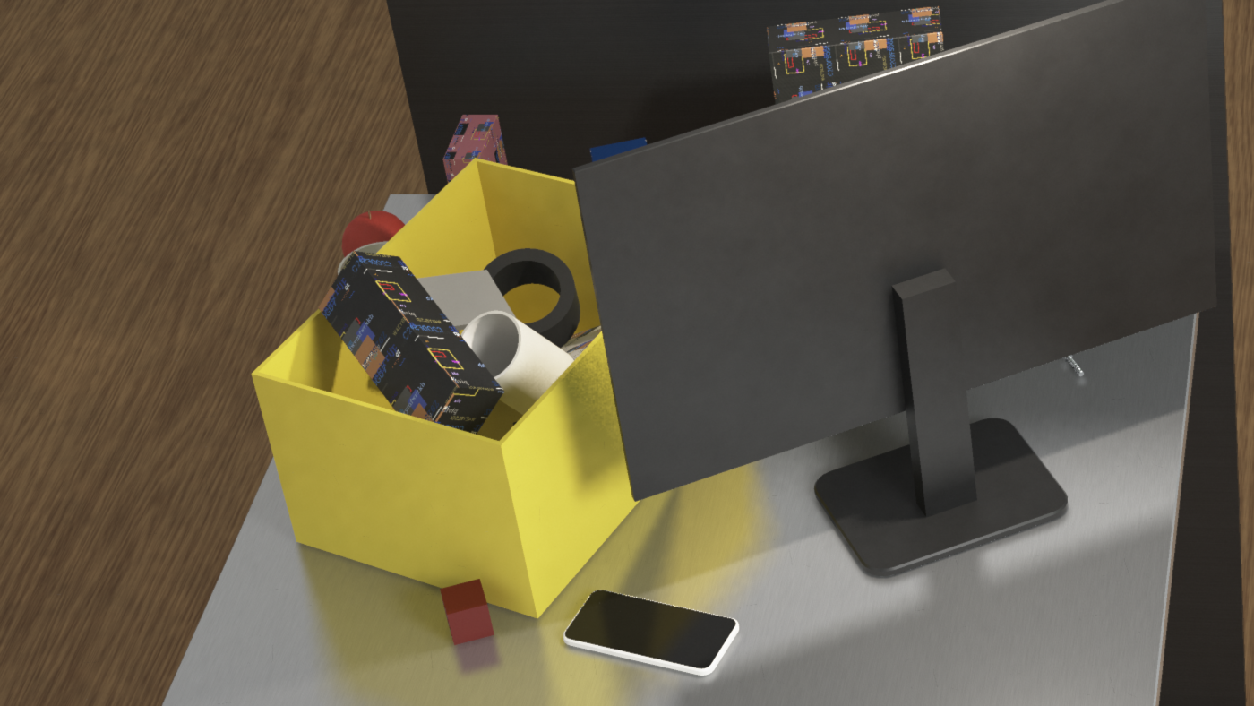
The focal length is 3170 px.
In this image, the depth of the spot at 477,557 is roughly 3.11 meters.
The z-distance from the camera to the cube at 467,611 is 3.08 meters.
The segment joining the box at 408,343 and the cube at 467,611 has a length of 0.27 meters.
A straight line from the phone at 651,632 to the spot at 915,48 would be 0.68 meters long.
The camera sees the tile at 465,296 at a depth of 3.27 meters.
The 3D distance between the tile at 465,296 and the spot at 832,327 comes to 0.45 meters.
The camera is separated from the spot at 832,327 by 3.00 meters.
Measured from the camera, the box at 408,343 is 3.08 meters away.
